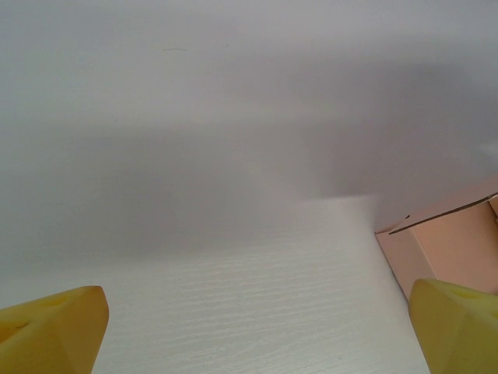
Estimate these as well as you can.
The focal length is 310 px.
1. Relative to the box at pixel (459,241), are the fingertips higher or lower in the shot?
lower
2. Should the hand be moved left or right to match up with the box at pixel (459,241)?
right
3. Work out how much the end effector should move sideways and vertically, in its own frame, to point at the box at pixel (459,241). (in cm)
right: 18.1 cm, down: 8.7 cm
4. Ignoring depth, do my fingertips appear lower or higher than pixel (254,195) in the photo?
lower
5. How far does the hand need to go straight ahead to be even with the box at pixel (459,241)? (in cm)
15.0 cm
